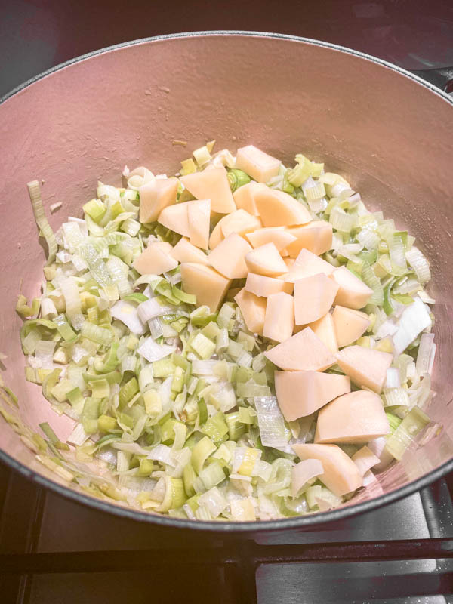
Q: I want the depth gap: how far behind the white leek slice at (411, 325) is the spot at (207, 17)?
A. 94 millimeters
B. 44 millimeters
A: A. 94 millimeters
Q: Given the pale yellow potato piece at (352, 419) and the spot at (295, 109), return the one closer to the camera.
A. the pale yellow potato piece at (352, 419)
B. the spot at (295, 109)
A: A. the pale yellow potato piece at (352, 419)
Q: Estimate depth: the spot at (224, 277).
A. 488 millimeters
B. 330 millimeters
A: B. 330 millimeters
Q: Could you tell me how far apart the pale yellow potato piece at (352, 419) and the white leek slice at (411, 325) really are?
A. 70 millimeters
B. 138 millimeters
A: A. 70 millimeters
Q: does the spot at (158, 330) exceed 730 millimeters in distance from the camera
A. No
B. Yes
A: A. No
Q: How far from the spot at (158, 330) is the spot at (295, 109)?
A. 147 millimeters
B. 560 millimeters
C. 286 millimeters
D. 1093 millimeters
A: A. 147 millimeters
